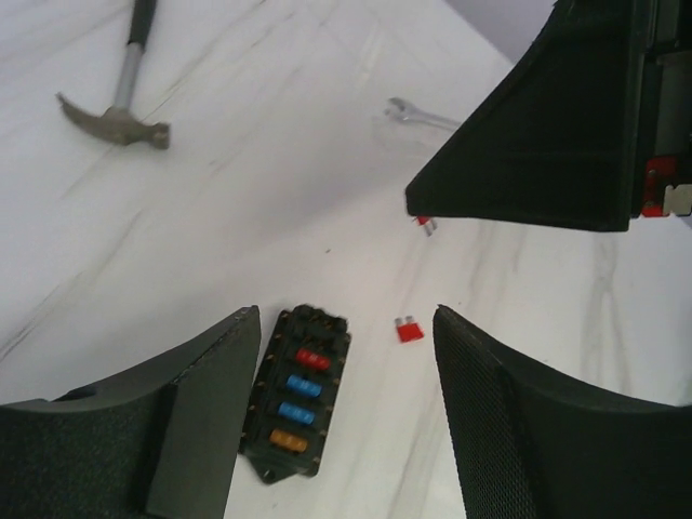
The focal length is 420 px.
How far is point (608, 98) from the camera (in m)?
0.127
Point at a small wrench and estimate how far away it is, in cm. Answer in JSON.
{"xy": [415, 112], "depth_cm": 46.1}
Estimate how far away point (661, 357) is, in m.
0.390
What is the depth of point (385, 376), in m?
0.294
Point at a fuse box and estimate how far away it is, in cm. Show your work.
Pixel: (294, 387)
Endpoints: (271, 482), (315, 309)
Apparent size = √((315 - 271)² + (482 - 309)²) = 179 px
Real size ≈ 10.2 cm
Distance from the camera = focal length · real size / apparent size = 420 · 10.2 / 179 = 23.9 cm
